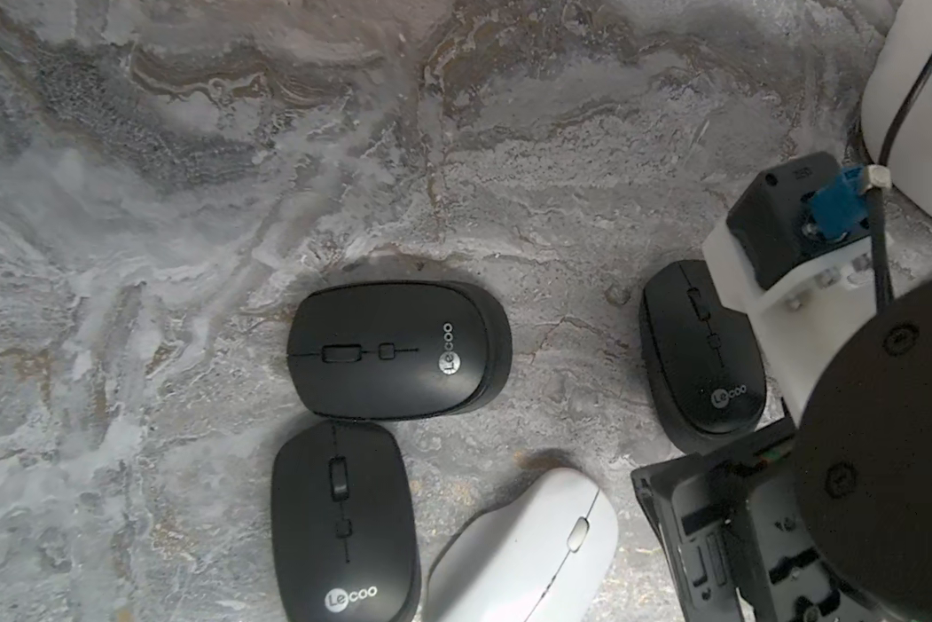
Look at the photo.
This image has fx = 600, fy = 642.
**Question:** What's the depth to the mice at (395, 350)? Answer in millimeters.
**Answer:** 254 millimeters

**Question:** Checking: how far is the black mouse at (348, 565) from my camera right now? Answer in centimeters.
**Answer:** 24.7 centimeters

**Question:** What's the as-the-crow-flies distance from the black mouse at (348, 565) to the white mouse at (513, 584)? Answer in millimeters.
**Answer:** 72 millimeters

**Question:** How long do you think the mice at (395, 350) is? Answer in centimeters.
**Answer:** 9.6 centimeters

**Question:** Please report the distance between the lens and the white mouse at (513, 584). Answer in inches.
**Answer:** 10.5 inches

